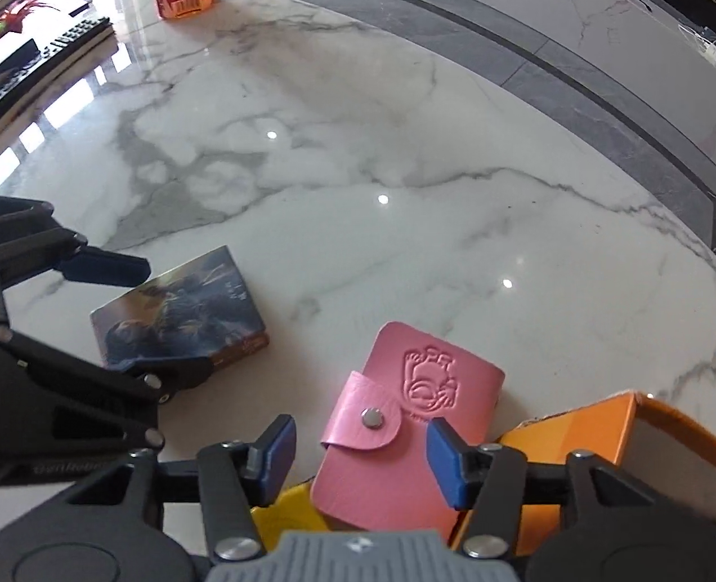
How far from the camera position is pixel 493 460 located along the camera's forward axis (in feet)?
0.288

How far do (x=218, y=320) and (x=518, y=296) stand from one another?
0.585 feet

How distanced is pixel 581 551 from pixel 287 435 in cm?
8.9

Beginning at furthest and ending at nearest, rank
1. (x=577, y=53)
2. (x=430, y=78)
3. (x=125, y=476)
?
(x=577, y=53) > (x=430, y=78) > (x=125, y=476)

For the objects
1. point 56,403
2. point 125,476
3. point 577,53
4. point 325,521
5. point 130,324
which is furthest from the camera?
point 577,53

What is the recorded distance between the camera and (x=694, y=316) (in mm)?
265

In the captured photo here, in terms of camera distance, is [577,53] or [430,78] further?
[577,53]

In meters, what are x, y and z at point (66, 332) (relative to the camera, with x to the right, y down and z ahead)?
(-0.180, 0.021, 0.215)

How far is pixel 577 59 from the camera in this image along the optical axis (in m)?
1.143

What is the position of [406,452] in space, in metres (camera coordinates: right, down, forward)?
(0.023, 0.075, 0.188)

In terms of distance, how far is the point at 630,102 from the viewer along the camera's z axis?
1086 mm

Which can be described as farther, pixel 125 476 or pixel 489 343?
pixel 489 343

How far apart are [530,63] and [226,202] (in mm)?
1200

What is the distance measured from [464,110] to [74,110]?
0.348m

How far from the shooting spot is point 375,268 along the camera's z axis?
25.1cm

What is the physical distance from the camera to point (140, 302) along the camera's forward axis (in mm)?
203

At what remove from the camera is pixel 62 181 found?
0.262 m

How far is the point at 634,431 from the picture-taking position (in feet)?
0.410

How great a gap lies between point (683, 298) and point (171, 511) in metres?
0.392

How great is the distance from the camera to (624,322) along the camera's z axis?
0.254m

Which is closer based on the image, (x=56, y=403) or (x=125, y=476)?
(x=125, y=476)

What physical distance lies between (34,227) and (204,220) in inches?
4.66

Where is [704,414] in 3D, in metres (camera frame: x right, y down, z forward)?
(0.265, 0.087, 0.230)
